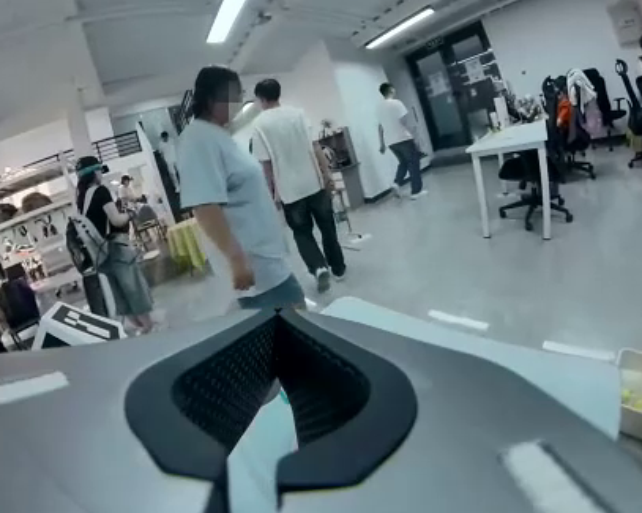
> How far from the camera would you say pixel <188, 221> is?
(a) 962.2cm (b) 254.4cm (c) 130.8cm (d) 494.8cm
b
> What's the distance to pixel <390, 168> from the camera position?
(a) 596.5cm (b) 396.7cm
b
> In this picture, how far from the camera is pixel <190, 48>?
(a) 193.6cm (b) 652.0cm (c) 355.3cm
a
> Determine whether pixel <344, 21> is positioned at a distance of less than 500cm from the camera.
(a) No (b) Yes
b
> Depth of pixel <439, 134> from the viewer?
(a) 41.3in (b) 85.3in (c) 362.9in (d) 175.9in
d
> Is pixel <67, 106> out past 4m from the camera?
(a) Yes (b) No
b
